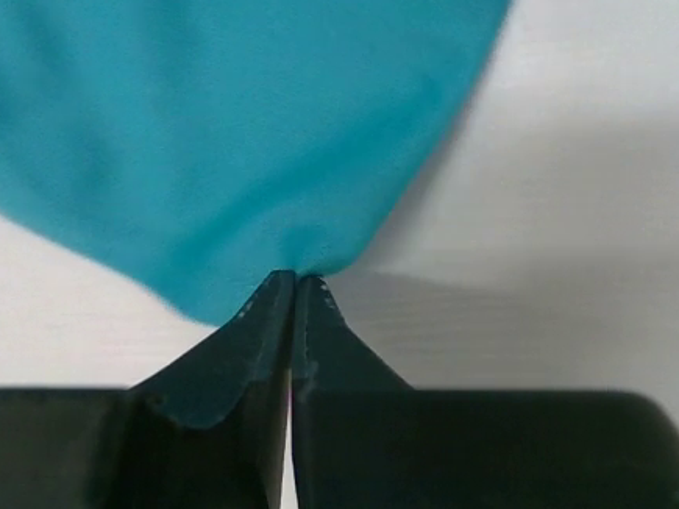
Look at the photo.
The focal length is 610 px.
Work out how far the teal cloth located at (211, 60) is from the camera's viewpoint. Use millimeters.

About 154 mm.

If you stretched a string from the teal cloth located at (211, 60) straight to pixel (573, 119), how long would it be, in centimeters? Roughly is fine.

About 9 cm.

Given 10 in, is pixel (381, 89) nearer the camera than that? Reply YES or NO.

YES.

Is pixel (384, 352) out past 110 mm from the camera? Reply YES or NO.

YES.

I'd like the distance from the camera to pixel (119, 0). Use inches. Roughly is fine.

About 6 in.

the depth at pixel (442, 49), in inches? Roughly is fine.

About 5 in.

